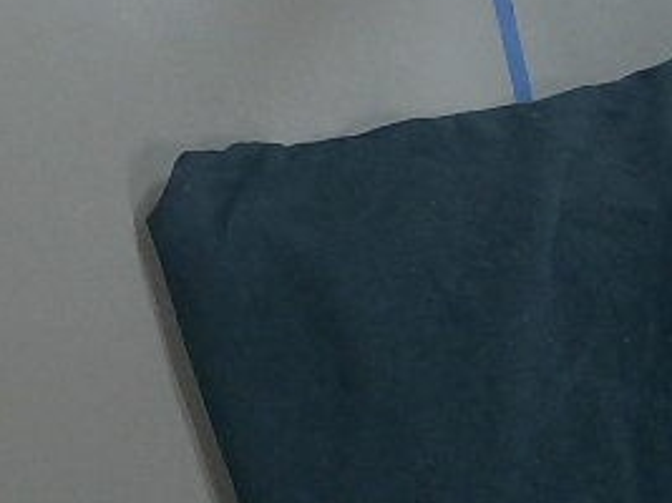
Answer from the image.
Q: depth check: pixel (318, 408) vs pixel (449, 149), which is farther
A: pixel (449, 149)
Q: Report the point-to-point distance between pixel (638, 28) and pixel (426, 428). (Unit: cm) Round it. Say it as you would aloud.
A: twenty-six centimetres
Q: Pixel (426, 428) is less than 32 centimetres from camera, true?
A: no
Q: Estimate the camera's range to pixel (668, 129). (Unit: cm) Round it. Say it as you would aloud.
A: fifty-eight centimetres
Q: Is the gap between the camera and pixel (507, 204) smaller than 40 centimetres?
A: no
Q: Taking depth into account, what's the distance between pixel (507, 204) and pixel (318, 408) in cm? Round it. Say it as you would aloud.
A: fourteen centimetres
